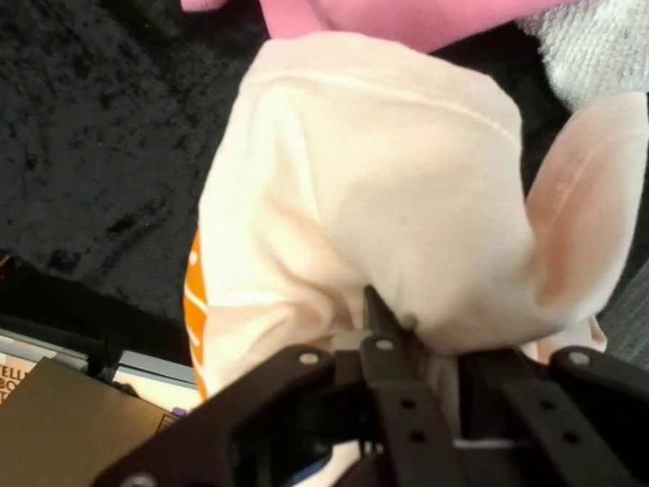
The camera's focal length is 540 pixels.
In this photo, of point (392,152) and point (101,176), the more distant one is point (101,176).
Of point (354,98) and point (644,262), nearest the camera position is point (354,98).
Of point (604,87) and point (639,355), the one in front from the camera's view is point (604,87).
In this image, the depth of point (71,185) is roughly 366 millimetres.
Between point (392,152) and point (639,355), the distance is 1618 millimetres.
